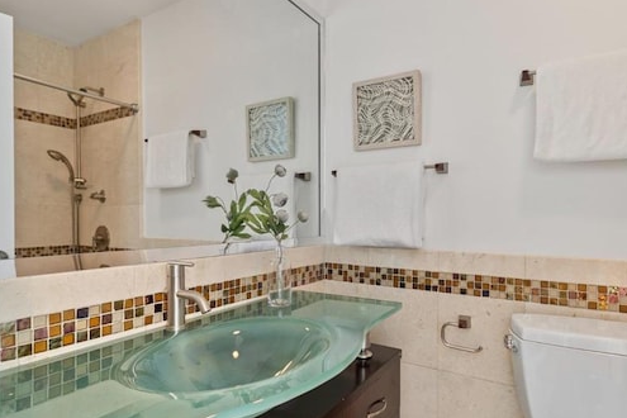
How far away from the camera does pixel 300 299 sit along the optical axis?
1432mm

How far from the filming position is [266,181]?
166cm

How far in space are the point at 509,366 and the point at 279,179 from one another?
3.80 ft

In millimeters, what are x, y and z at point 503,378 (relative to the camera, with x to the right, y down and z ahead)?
(682, 606, 1317)

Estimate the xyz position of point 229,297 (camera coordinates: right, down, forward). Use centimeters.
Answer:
(-28, 30, 130)

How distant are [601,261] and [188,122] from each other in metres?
1.49

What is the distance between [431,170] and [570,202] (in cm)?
48

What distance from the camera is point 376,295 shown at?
162 cm

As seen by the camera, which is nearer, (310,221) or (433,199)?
(433,199)

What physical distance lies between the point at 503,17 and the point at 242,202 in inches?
46.3

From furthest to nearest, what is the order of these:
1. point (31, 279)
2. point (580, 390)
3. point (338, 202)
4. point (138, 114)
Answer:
point (338, 202)
point (138, 114)
point (580, 390)
point (31, 279)

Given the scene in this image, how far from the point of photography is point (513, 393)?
4.26ft

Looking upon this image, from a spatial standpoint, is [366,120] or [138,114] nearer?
[138,114]

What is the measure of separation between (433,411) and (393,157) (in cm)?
103

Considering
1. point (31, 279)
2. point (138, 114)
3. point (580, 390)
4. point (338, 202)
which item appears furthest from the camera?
point (338, 202)

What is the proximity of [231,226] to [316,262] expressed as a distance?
17.8 inches

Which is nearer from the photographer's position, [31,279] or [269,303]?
[31,279]

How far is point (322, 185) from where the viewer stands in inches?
70.9

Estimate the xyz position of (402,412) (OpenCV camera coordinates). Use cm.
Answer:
(37, 84, 154)

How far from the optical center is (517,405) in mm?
1291

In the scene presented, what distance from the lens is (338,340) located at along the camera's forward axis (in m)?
0.98

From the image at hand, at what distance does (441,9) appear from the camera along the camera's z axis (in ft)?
4.92

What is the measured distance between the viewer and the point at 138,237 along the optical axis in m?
1.24
